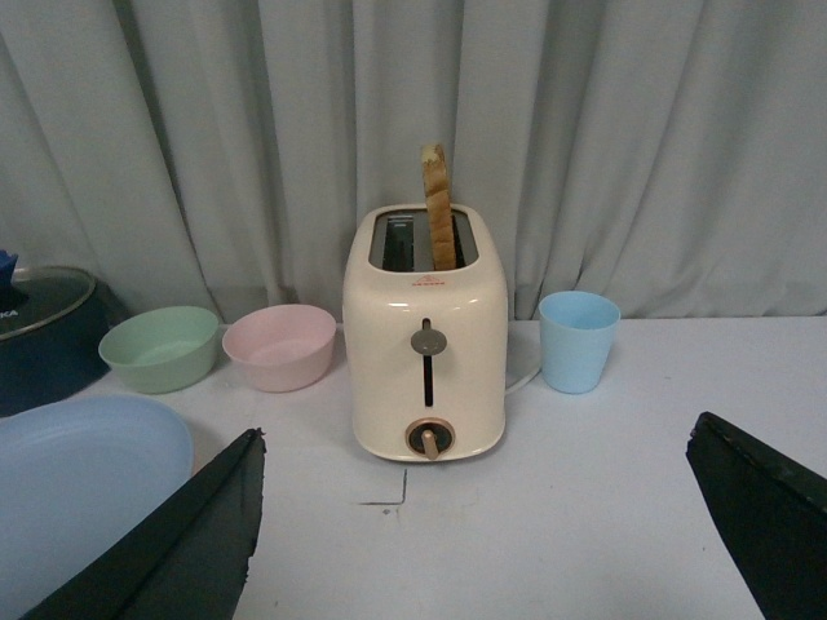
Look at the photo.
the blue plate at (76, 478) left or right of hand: left
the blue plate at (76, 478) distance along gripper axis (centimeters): 21.8
